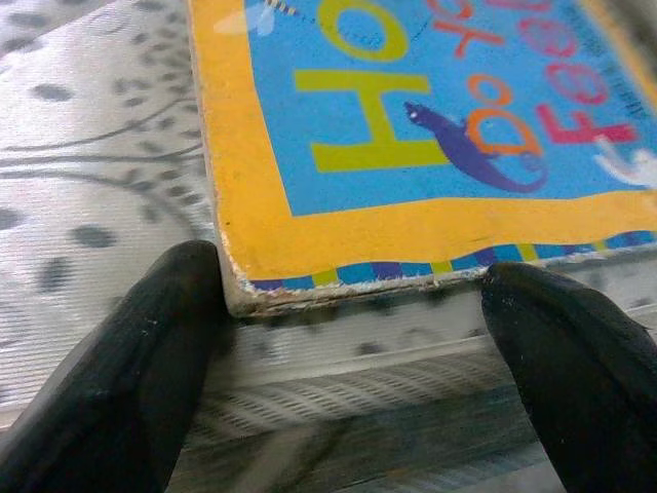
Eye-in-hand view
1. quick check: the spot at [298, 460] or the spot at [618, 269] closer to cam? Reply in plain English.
Measured from the camera, the closer of the spot at [298, 460] and the spot at [618, 269] is the spot at [298, 460].
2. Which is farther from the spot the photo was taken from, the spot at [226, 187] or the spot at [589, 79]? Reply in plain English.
Out of the spot at [226, 187] and the spot at [589, 79], the one further from the camera is the spot at [589, 79].
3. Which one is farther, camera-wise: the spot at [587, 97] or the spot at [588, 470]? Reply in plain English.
Between the spot at [588, 470] and the spot at [587, 97], the one that lies farther from the camera is the spot at [587, 97].
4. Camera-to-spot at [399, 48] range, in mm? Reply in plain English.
From the lens, the spot at [399, 48] is about 130 mm away.
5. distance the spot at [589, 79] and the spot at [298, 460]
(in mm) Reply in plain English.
The estimated distance from the spot at [298, 460] to the spot at [589, 79] is 160 mm.
